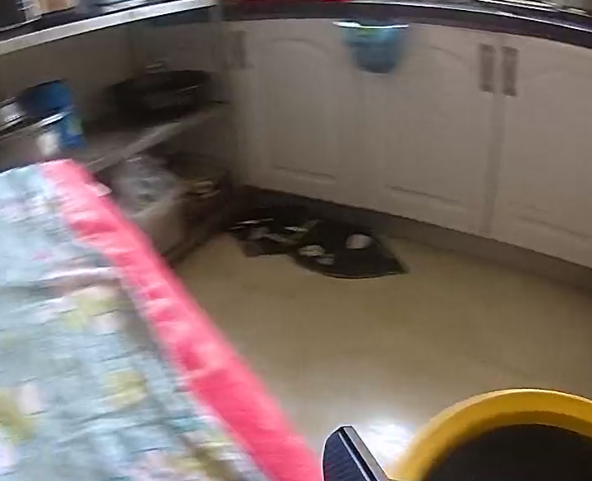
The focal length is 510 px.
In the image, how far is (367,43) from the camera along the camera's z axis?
125.1 centimetres

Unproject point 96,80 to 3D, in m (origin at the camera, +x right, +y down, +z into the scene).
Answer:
(-0.635, -0.551, 1.554)

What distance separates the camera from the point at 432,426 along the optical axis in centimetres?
34.5

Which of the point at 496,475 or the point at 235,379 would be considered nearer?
the point at 235,379

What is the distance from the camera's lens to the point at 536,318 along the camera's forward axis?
4.177ft

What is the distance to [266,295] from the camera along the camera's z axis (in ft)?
4.518

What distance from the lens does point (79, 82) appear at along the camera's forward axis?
1497 mm

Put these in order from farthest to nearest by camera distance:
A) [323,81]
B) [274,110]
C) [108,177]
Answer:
1. [274,110]
2. [323,81]
3. [108,177]

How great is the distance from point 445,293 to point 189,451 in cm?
121.0

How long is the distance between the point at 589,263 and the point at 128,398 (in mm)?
1392

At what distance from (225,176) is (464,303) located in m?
0.863

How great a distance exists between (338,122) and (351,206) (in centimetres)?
27.9

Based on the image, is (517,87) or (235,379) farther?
(517,87)

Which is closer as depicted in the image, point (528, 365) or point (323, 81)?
point (528, 365)

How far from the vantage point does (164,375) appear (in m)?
0.329

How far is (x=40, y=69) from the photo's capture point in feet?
4.453

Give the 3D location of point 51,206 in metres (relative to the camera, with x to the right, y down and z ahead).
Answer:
(-0.301, -0.047, 0.582)

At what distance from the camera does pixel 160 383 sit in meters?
0.322

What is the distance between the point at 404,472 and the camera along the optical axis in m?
0.310

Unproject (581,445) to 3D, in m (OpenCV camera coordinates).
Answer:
(0.250, 0.153, 0.351)

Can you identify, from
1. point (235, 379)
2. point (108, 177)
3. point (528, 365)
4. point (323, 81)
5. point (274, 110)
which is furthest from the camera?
point (274, 110)

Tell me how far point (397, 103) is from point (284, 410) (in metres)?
0.883

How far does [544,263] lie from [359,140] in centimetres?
65.9
